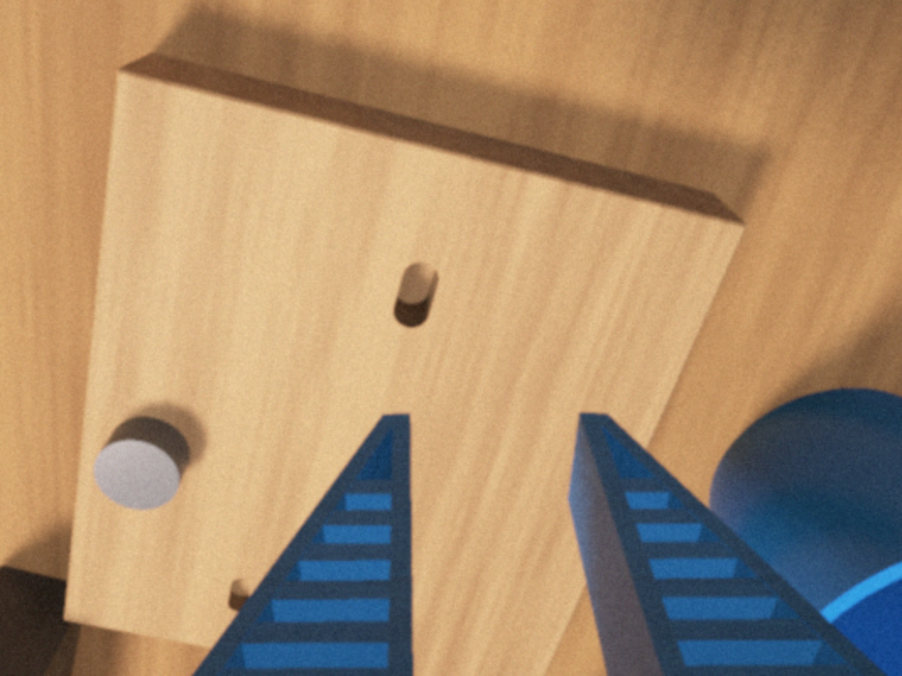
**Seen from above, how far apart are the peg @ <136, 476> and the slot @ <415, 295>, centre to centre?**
2.5 inches

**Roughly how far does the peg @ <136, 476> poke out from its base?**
0.3 inches

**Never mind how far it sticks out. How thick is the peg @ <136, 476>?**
0.7 inches

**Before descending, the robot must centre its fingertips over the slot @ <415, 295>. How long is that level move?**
0.4 inches

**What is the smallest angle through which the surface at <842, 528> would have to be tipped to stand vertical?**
5°

